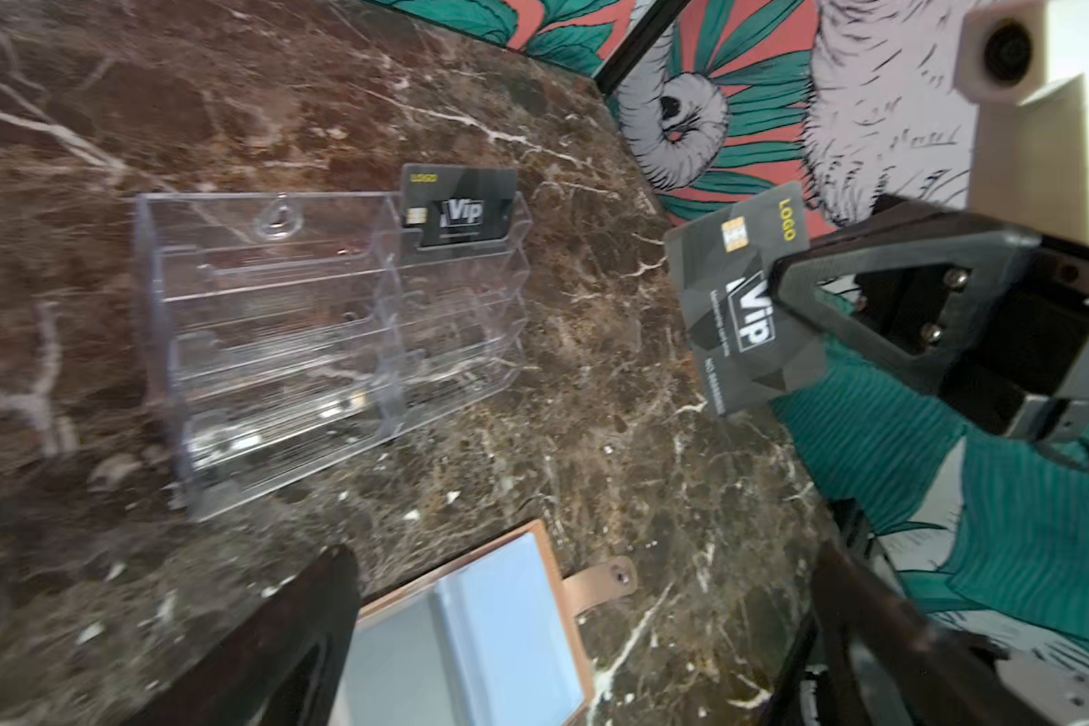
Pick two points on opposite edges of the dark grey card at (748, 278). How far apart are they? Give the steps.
True size ≈ 8.0 cm
Edges: (728, 207), (782, 394)
Size in the image = √((782 − 728)² + (394 − 207)²) = 195 px
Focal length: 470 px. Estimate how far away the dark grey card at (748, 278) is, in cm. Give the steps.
Distance from the camera = focal length × true size / size in the image = 470 × 8.0 / 195 = 19.3 cm
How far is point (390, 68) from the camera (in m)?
0.45
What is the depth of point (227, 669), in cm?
6.5
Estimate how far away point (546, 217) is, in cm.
50.1
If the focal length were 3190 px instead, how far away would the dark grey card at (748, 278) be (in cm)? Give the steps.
Distance from the camera = focal length × true size / size in the image = 3190 × 8.0 / 195 = 130.9 cm
